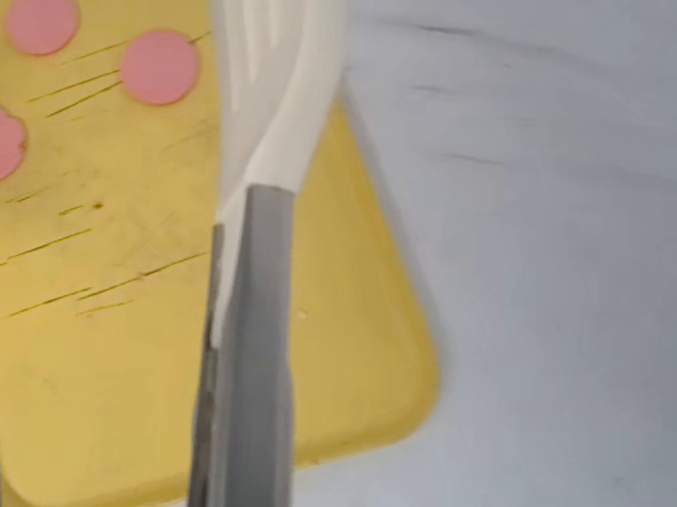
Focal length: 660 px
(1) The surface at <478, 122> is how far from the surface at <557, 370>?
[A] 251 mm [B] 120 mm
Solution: B
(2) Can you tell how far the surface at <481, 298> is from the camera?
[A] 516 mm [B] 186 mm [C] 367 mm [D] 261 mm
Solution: C
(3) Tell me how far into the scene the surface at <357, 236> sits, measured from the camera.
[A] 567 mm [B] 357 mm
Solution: B
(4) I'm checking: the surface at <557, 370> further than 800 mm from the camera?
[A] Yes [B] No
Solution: B
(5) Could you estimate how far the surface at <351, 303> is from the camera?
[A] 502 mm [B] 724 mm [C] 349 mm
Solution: C
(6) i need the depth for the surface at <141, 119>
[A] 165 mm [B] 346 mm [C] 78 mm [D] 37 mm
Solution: B
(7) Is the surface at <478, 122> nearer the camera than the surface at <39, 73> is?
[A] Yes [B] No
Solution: B
